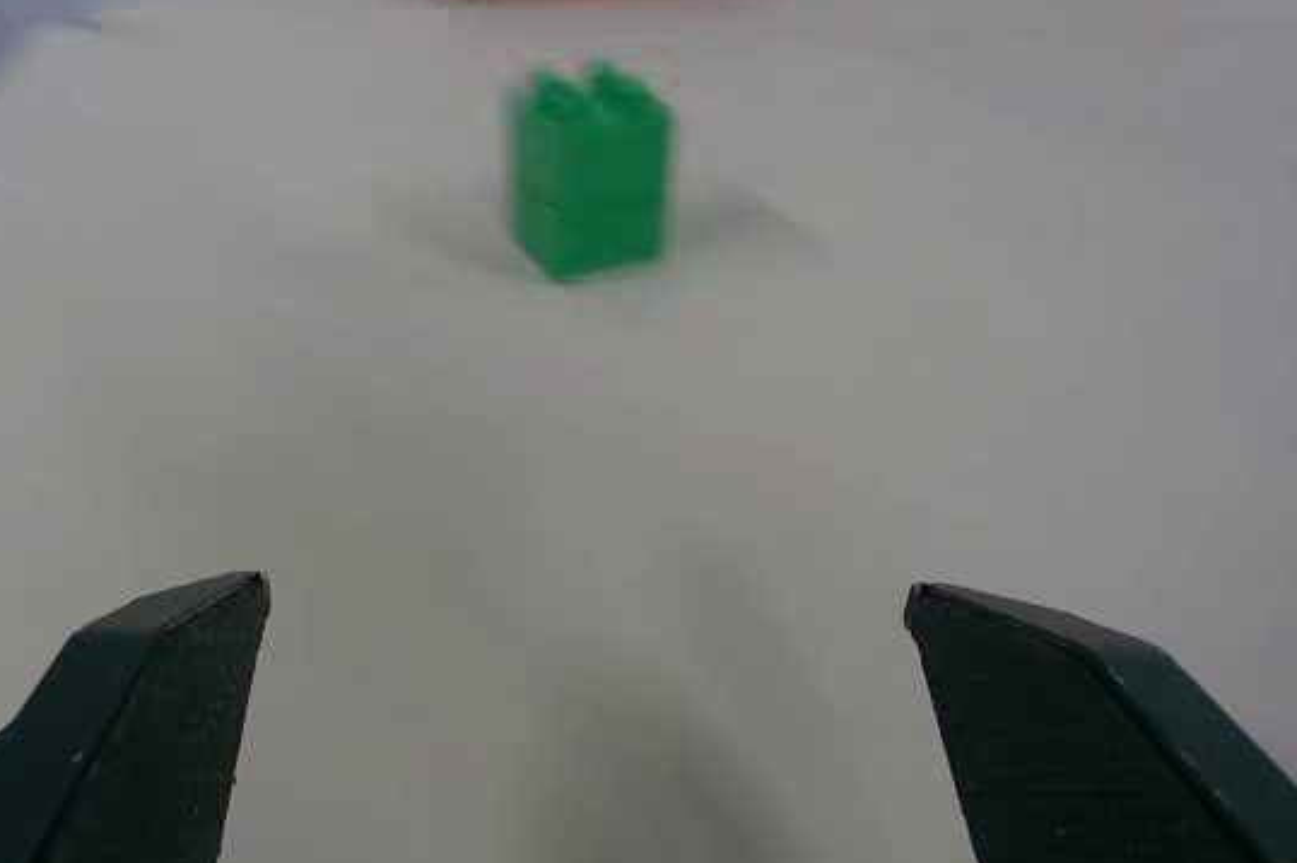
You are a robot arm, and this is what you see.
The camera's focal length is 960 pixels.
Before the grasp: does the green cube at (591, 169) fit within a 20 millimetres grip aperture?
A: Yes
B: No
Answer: B
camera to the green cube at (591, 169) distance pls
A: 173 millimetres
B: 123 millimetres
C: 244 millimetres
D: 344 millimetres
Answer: C
